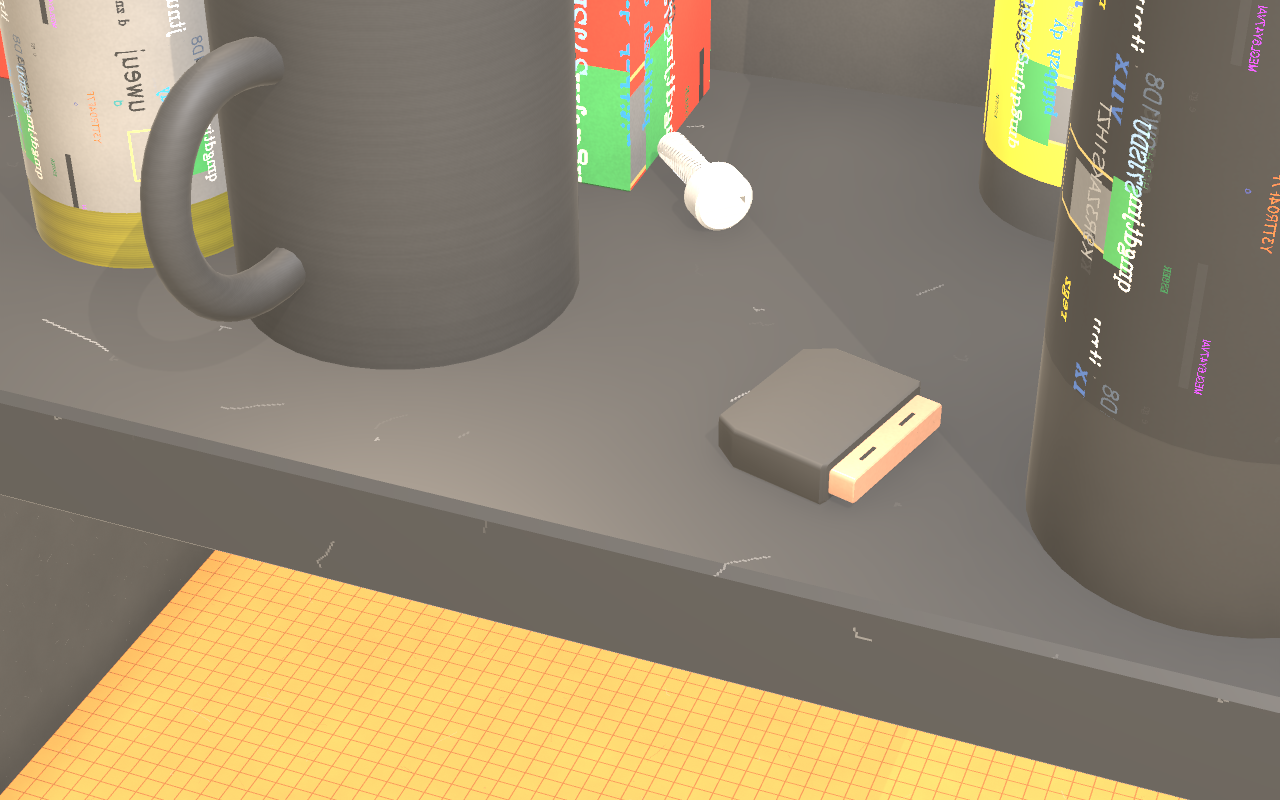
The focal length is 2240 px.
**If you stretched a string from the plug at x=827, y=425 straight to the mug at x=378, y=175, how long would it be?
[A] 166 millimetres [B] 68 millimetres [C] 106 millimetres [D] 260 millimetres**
C

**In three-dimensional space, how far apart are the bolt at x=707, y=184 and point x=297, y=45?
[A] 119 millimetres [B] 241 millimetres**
A

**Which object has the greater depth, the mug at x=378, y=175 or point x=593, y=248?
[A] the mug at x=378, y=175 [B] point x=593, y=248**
B

